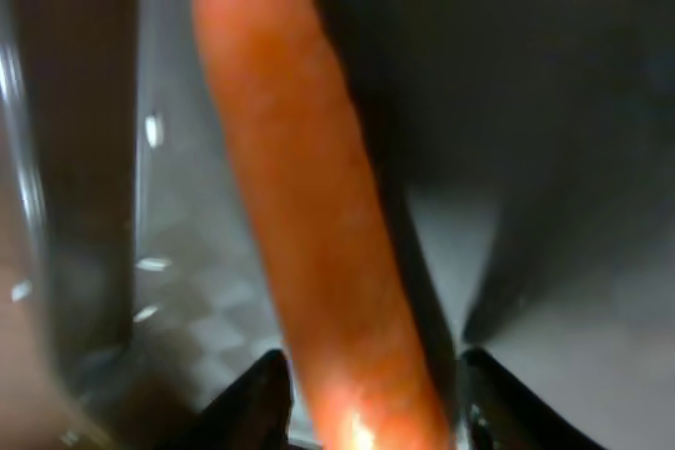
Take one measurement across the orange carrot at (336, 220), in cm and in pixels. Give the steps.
Actual size: about 2.3 cm
Edge pixels: (258, 244), (379, 207)
Size in the image = sqrt((379 - 258)^2 + (244 - 207)^2) = 127 px
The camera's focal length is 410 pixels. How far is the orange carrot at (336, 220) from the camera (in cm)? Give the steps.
Depth = focal length * actual size / size in the image = 410 * 2.3 / 127 = 7.4 cm
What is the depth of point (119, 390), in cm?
11.9
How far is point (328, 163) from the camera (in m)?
0.07
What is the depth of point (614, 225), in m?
0.08
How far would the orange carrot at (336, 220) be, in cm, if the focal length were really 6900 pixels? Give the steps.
Depth = focal length * actual size / size in the image = 6900 * 2.3 / 127 = 125.0 cm
